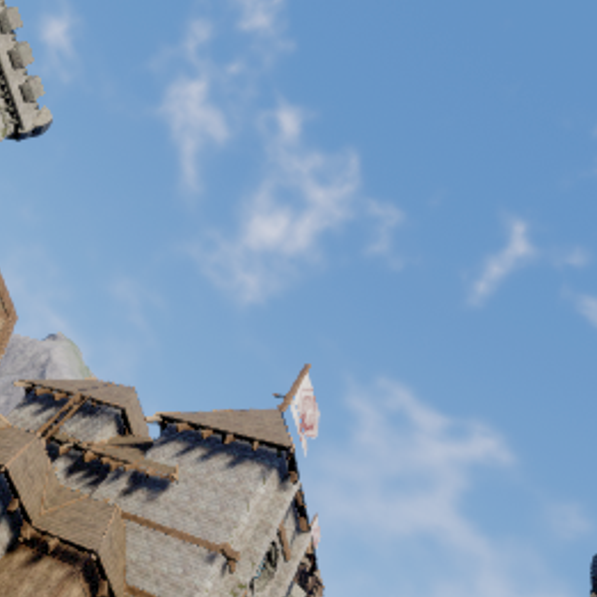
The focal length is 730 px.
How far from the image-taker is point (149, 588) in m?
27.9

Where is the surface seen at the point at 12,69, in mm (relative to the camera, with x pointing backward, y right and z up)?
(-47098, -19937, 15985)

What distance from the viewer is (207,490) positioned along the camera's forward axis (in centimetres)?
3146

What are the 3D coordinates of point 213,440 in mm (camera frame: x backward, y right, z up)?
(-33812, -4074, -6307)

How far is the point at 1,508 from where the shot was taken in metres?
25.3

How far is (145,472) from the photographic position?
32.4 metres

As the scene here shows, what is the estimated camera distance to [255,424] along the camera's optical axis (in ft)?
117

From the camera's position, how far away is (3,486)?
993 inches

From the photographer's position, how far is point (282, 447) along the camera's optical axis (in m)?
32.3

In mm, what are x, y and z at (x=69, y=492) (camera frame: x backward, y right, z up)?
(-29826, -9555, -7956)

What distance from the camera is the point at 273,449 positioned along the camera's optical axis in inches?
1299

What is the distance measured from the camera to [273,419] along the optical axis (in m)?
36.9
